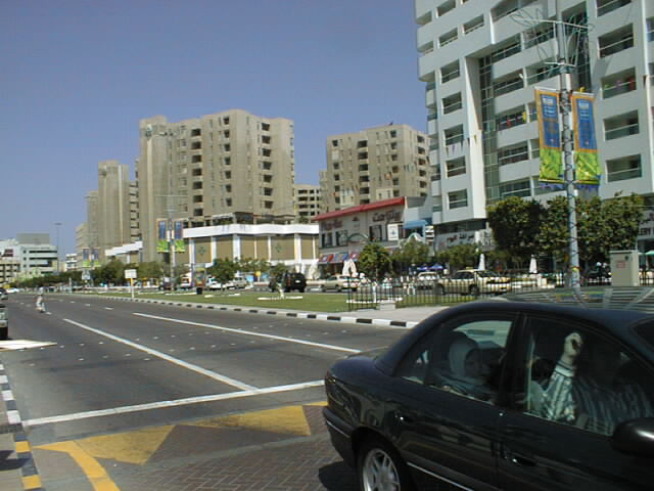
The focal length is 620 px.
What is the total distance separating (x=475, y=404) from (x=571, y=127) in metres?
18.7

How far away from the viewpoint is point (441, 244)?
58.5 meters

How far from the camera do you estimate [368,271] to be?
6062 cm

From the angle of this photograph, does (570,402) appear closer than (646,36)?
Yes

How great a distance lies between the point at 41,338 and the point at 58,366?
7.72 m

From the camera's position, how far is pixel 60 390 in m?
9.73

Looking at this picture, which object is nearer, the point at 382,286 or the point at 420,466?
the point at 420,466

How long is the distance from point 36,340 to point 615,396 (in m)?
19.0

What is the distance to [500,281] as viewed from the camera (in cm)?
2697

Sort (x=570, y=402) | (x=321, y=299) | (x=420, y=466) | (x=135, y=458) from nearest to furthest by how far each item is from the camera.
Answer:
1. (x=570, y=402)
2. (x=420, y=466)
3. (x=135, y=458)
4. (x=321, y=299)

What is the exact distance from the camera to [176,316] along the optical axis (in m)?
27.8

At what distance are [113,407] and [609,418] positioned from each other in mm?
6946

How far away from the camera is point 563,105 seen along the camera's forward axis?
19.4m

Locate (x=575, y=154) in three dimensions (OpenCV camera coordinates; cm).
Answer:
(789, -287, 1975)

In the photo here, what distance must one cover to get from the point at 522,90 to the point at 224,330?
1469 inches

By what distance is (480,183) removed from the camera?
54.5 m

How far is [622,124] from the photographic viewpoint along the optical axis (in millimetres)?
41688

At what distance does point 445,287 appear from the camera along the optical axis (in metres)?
29.8

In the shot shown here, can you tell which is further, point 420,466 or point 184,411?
point 184,411

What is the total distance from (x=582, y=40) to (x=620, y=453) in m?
47.2

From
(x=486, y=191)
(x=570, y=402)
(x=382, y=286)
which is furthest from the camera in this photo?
(x=486, y=191)

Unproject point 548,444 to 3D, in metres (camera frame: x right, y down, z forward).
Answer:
(0.99, 0.89, 2.78)

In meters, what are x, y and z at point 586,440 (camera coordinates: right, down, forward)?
(1.11, 0.83, 2.67)
